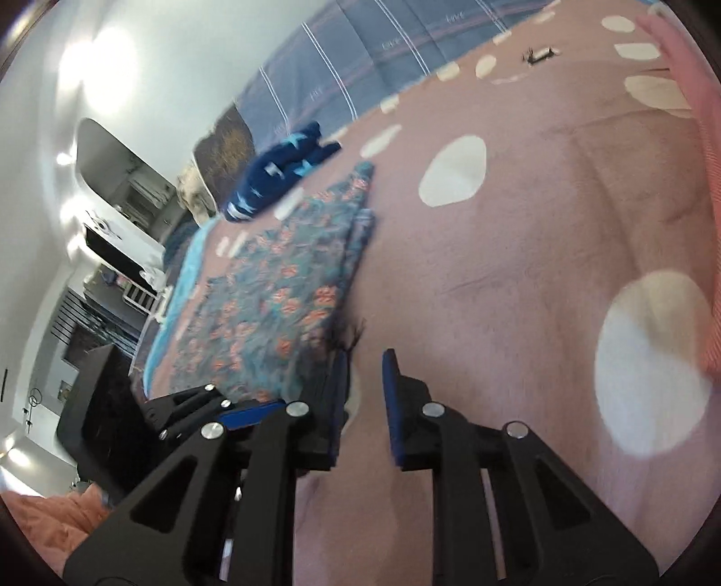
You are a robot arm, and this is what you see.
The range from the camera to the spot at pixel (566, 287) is 0.102 metres.
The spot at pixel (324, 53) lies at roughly 0.779 metres from the camera.
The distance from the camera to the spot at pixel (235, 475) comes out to 0.062 metres.
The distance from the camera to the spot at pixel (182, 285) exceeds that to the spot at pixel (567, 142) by 0.777 metres.
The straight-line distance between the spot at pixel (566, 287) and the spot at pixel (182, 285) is 1.113 metres.
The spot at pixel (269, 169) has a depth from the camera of 0.468 metres.
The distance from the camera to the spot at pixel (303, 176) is 0.493 metres.
